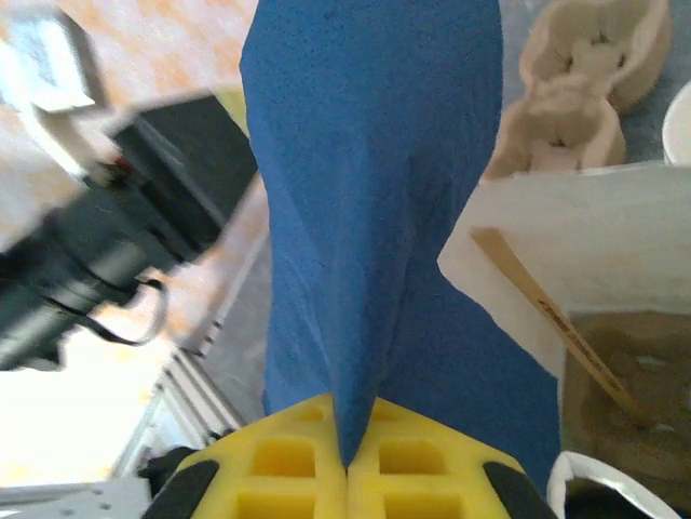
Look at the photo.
<question>For the spot at x=636, y=114 and the spot at x=620, y=351, whose distance to the camera is larger?</question>
<answer>the spot at x=636, y=114</answer>
<question>Depth reading at the spot at x=549, y=53?</question>
<answer>15.7 inches</answer>
<question>From the camera, how far is the spot at x=129, y=124?</question>
<answer>6.6 inches</answer>
<question>What's the z-distance of the spot at x=392, y=111 from the camera?</question>
<answer>3.1 inches</answer>
<question>Give me the depth of the spot at x=19, y=467.</question>
<answer>25.1 inches</answer>
<question>the depth at the spot at x=635, y=61?</question>
<answer>13.1 inches</answer>
<question>If you measured straight from the spot at x=620, y=351 to the spot at x=635, y=61 with a ruler, what would you get?</question>
<answer>9.1 inches</answer>
